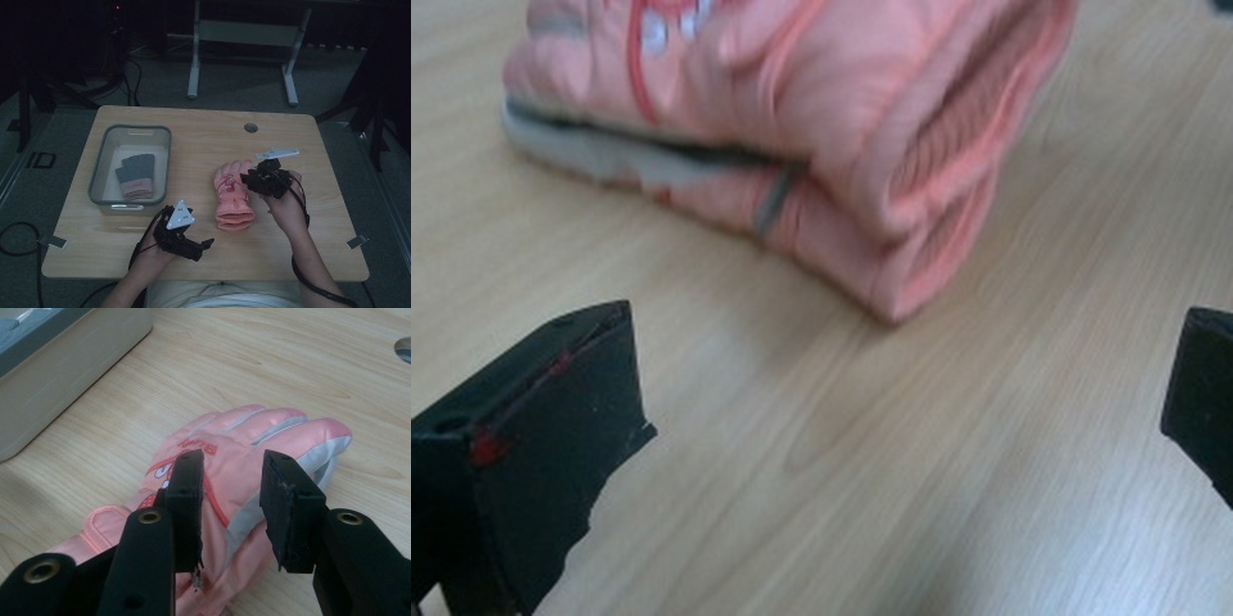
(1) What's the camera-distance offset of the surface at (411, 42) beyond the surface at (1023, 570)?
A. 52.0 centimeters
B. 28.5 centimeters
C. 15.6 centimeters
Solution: C.
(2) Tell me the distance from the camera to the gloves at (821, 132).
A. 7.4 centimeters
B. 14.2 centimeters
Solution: B.
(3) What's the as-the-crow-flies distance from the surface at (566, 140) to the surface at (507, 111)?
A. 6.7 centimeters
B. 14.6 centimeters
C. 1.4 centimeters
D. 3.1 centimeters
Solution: D.
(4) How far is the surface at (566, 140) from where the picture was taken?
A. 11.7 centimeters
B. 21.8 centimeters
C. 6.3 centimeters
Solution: B.
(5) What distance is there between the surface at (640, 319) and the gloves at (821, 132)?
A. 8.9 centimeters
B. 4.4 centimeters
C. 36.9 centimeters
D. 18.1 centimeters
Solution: A.
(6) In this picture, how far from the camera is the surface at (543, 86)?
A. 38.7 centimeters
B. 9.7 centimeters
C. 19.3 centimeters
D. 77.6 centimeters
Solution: C.
